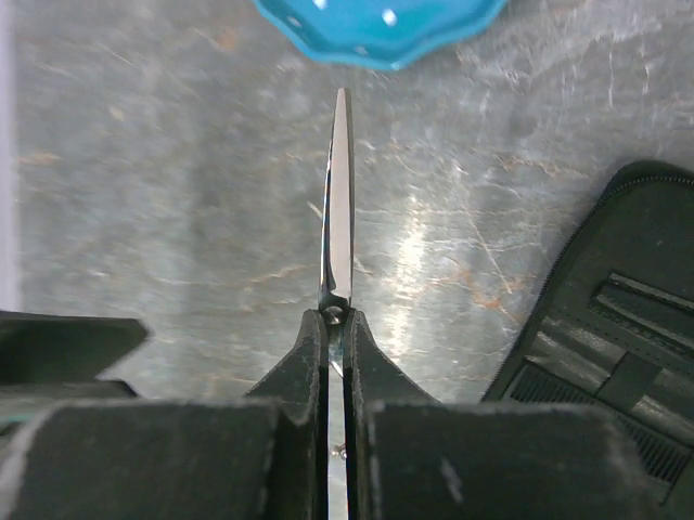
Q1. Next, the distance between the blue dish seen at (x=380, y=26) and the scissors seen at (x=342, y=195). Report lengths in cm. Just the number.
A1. 16.5

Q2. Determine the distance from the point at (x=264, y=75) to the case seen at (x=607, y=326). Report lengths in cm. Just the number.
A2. 26.8

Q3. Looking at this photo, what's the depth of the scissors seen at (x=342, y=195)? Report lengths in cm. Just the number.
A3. 13.6

